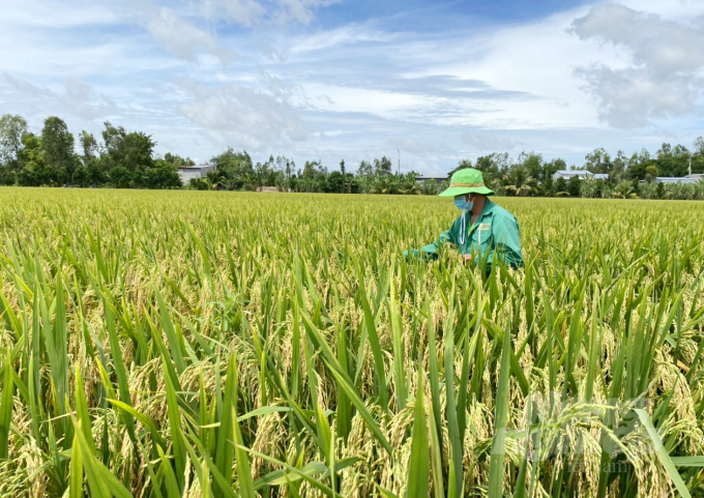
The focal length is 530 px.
Estimate depth: the farmer.
Answer:
3.78m
How far does the green bucket hat lie from the point of view of this shot?
Answer:
3.60m
What's the camera's distance to the spot at pixel <607, 422>?
Answer:
1.56m
Quick one: depth of the spot at pixel <484, 211>?
Answer:
3.76m
Compute the norm of the vector from the green bucket hat @ <467, 183> to the farmer @ <477, 225>.
Answer:
0.35m
